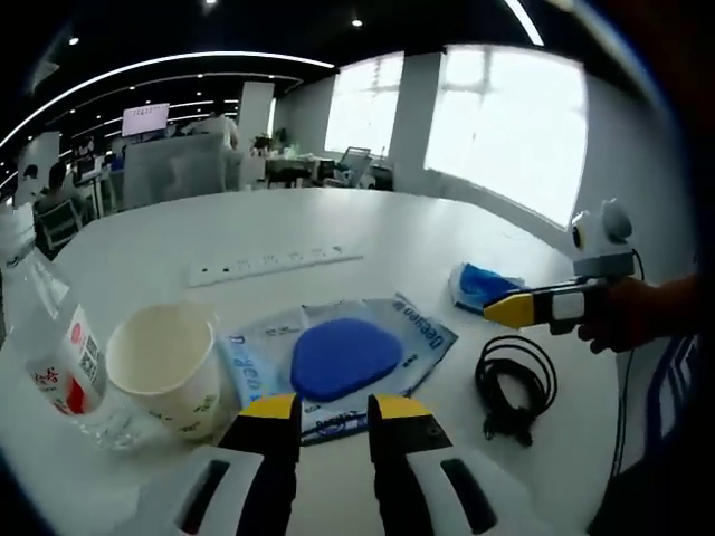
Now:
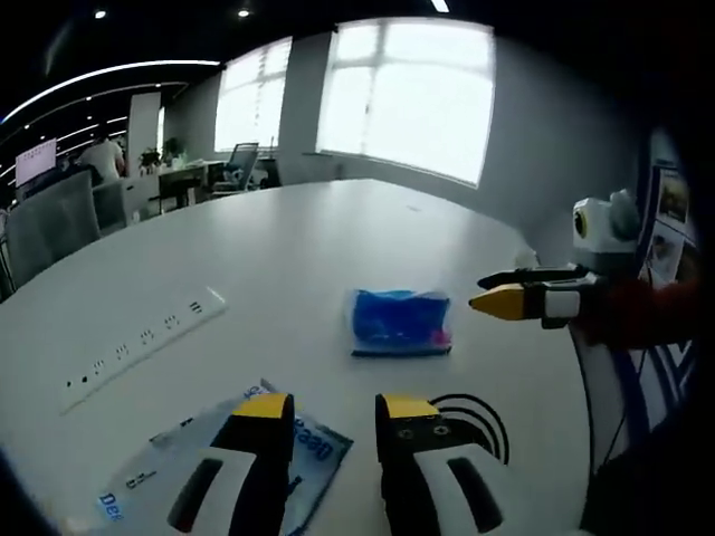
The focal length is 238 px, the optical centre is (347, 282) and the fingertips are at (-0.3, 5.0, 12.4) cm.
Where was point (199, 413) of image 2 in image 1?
[346, 301]
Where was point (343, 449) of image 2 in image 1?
[451, 341]
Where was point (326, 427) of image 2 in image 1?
[442, 324]
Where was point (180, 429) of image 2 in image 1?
[333, 306]
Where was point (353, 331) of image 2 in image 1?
[460, 287]
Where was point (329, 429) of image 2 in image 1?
[444, 326]
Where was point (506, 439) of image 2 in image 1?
[556, 383]
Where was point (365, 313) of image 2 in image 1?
[469, 279]
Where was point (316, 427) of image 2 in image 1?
[435, 323]
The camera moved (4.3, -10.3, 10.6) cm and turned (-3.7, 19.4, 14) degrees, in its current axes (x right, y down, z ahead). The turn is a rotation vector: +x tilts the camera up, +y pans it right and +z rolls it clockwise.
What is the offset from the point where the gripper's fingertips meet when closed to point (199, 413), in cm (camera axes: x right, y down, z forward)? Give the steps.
In image 1: (346, 301)
Lens distortion: too large to triangulate
Depth: about 16.7 cm
Right of the camera: about -14.0 cm
Down from the camera: about 12.4 cm
Offset = (right, down, depth) - fingertips = (-14.0, 12.4, 16.7) - (-0.3, 5.0, 12.4) = (-13.7, 7.4, 4.3) cm
Between the fingers? no
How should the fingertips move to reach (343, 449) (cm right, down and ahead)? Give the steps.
In image 1: (451, 341)
Lens distortion: too large to triangulate
Depth: about 16.5 cm
Right of the camera: about -0.3 cm
Down from the camera: about 14.1 cm
Offset = (right, down, depth) - fingertips = (-0.3, 14.1, 16.5) - (-0.3, 5.0, 12.4) = (0.0, 9.1, 4.1) cm
Between the fingers? no
